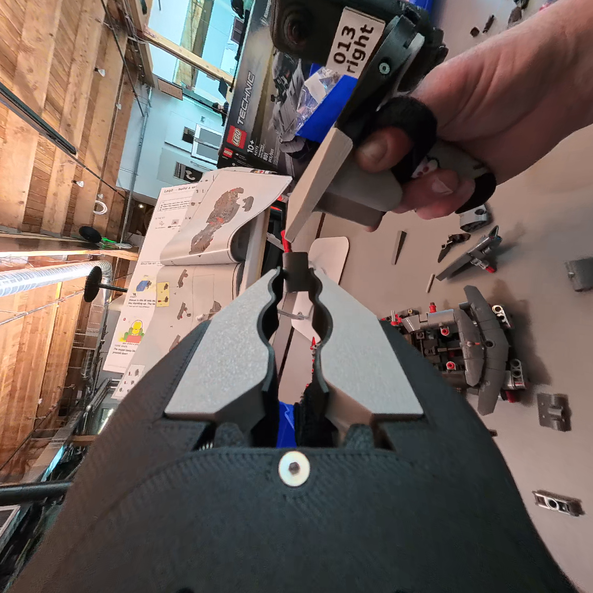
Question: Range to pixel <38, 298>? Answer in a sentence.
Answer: Pixel <38, 298> is at a depth of 174.8 in.

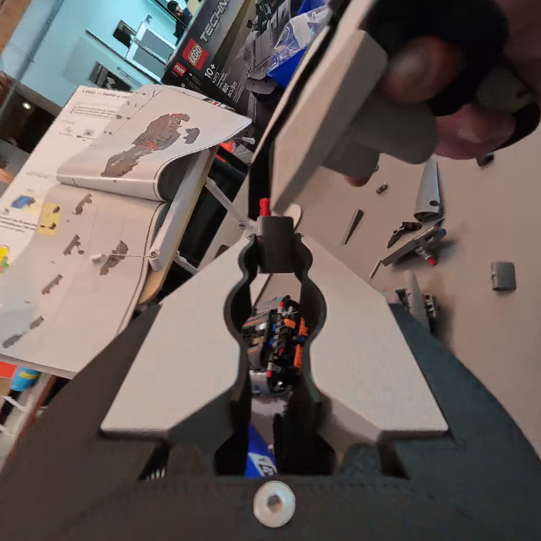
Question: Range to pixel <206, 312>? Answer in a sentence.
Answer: Pixel <206, 312> is at a depth of 3.6 in.

